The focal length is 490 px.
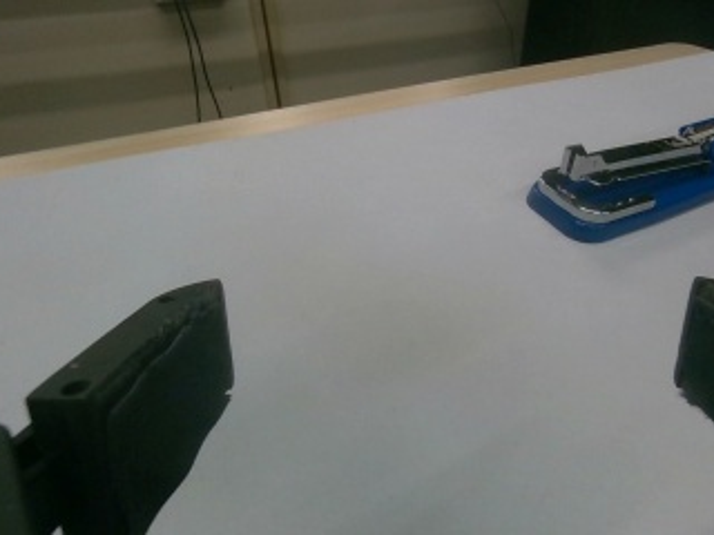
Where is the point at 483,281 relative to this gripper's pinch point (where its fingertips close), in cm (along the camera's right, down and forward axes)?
(4.1, -0.1, 11.9)

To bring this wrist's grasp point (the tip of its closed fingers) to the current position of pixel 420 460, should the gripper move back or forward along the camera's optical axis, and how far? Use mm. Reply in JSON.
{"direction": "forward", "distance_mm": 53}

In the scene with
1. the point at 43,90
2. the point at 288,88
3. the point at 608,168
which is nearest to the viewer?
the point at 608,168

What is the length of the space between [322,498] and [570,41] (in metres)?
1.40

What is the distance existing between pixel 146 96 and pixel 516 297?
4.277ft

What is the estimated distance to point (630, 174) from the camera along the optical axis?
253 millimetres

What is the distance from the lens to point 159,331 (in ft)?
0.25

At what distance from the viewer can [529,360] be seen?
7.61 inches

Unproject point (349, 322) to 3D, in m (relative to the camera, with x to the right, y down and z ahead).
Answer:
(-0.003, 0.024, 0.218)

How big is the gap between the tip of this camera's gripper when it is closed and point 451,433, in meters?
0.08

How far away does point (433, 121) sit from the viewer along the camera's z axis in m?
0.38

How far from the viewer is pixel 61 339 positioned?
222mm

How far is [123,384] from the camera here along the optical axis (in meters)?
0.07

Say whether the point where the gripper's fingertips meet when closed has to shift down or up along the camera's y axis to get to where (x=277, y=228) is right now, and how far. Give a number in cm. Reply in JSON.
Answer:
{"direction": "up", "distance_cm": 2.9}

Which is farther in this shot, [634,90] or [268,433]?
[634,90]

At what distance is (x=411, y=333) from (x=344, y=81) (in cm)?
145.8

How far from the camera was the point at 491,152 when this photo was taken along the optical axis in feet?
1.10

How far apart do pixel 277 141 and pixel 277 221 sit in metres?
0.10

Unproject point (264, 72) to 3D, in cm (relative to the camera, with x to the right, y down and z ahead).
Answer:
(-26.2, -55.9, 141.4)

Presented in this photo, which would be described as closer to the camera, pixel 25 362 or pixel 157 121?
pixel 25 362

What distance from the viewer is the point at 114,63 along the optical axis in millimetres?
1218

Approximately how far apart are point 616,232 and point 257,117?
33.8cm

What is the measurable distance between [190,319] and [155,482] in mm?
24

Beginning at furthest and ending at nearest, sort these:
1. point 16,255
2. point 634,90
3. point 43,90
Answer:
point 43,90 > point 634,90 > point 16,255

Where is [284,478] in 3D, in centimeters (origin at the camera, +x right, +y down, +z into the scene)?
(-2.4, 7.1, 16.4)

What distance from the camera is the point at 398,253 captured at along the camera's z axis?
0.25 m

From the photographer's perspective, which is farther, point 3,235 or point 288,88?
point 288,88
